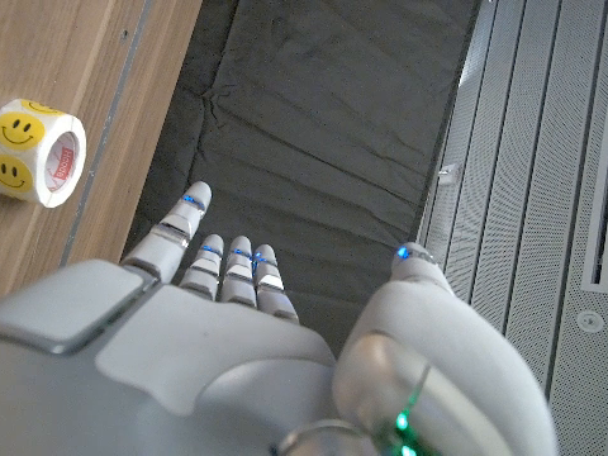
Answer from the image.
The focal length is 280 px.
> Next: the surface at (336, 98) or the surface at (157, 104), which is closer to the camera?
the surface at (157, 104)
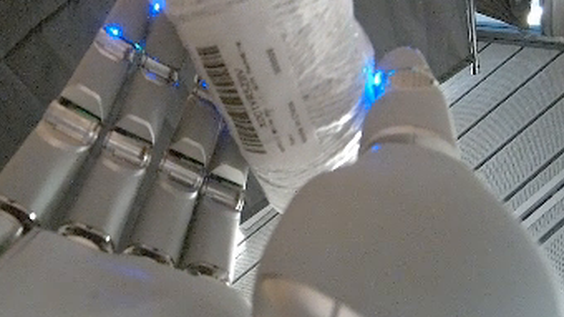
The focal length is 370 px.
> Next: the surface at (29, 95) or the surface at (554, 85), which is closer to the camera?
the surface at (29, 95)
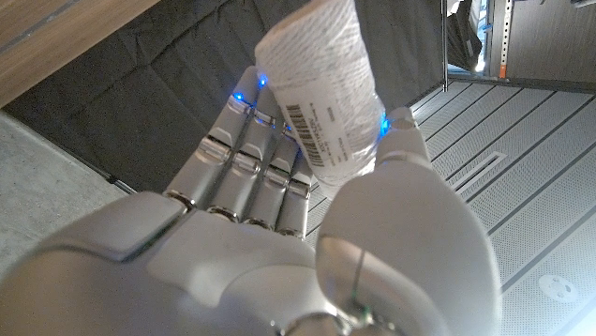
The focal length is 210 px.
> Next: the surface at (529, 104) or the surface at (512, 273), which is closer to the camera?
the surface at (512, 273)
